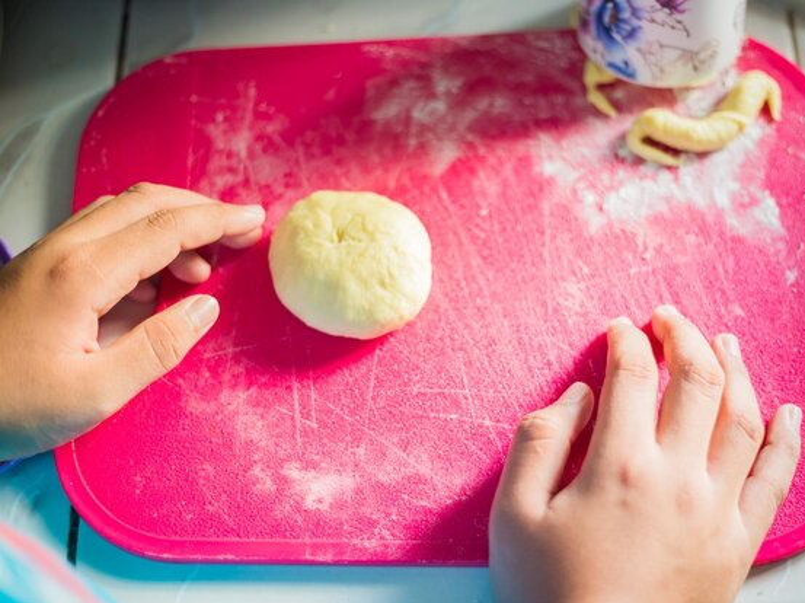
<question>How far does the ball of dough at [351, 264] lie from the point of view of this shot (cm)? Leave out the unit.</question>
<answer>60.3</answer>
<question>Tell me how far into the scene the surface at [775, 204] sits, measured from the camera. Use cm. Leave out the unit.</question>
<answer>63.4</answer>
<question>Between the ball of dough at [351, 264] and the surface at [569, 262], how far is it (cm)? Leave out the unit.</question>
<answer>9.8</answer>
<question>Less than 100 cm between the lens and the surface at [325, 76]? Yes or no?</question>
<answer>yes</answer>
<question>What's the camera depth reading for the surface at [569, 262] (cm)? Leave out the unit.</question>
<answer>62.8</answer>
